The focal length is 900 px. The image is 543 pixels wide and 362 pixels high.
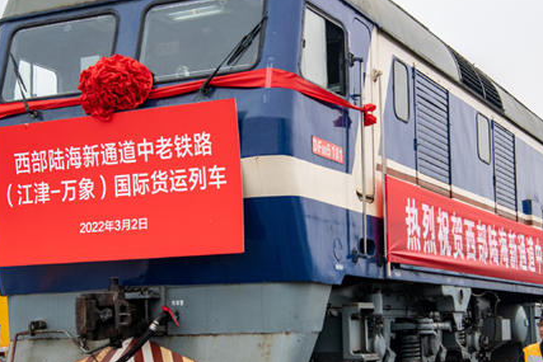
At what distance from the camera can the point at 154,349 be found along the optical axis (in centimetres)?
697

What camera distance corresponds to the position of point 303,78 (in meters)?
6.84

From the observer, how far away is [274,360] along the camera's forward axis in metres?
6.55

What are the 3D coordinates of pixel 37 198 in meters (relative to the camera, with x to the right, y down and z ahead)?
(-1.86, 0.15, 7.30)

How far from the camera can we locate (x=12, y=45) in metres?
7.98

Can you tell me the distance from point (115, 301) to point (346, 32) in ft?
9.54

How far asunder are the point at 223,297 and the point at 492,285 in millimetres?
4510

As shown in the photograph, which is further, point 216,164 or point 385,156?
point 385,156

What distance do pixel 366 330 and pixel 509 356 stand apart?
5.09m

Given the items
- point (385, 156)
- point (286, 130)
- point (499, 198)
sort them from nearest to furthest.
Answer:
point (286, 130) → point (385, 156) → point (499, 198)

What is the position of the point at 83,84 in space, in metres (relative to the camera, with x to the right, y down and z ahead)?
(-1.43, -0.73, 7.02)

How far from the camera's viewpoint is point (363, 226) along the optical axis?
753 cm

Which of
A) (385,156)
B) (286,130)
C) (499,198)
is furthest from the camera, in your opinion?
(499,198)

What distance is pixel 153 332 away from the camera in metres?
6.86

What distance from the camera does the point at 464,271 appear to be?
9363 millimetres

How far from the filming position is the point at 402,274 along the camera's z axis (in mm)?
7946

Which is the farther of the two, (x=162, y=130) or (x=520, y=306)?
(x=520, y=306)

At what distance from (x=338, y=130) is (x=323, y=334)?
1.75 m

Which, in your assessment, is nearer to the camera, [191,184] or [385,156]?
[191,184]

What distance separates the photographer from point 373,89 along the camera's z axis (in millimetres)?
7905

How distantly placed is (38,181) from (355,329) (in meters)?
2.84

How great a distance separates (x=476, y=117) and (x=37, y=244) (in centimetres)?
564

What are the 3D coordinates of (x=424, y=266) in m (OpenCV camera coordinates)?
(1.43, 0.80, 8.32)
